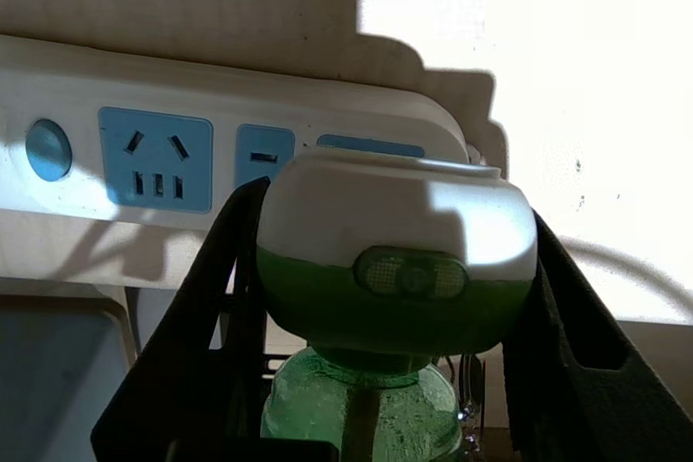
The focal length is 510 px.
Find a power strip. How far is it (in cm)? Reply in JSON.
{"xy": [79, 131], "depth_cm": 15.5}
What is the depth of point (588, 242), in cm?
23.1
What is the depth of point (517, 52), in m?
0.18
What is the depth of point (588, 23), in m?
0.17
